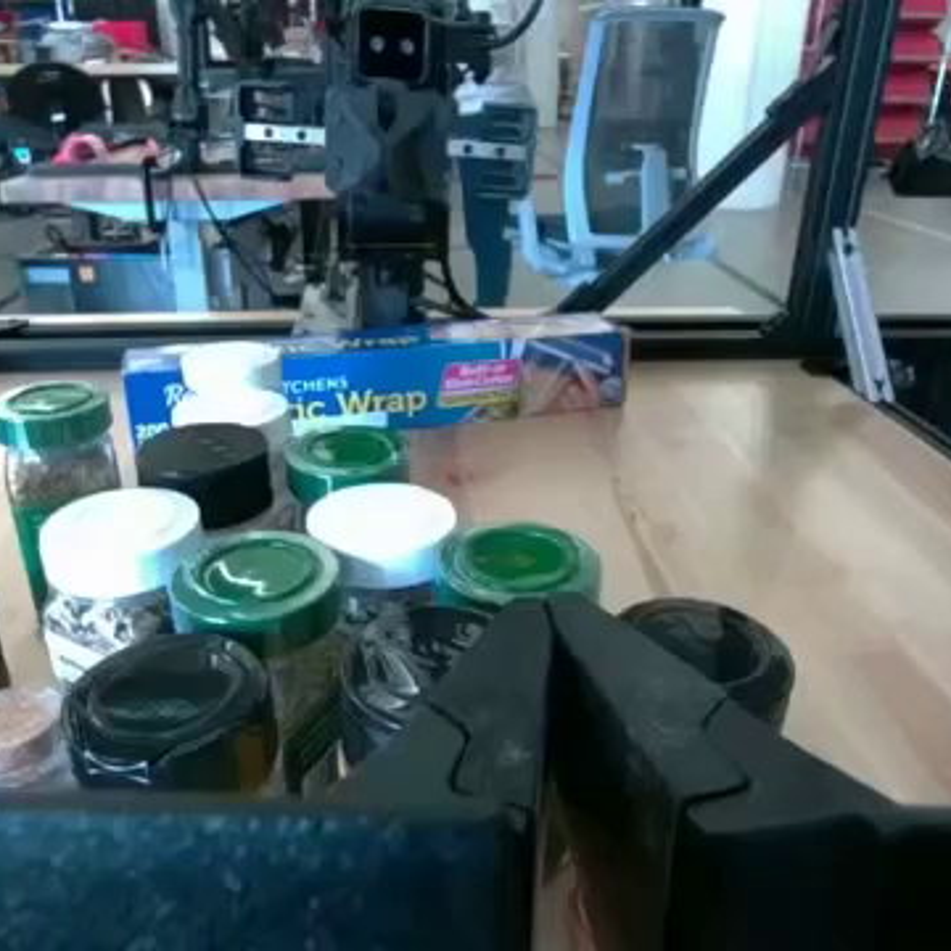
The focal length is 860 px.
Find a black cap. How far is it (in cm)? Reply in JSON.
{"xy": [202, 460], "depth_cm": 27.9}
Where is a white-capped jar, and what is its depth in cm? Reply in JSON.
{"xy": [120, 537], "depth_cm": 24.0}
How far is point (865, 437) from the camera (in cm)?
58.7
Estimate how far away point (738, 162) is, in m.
0.68
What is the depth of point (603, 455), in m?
0.56
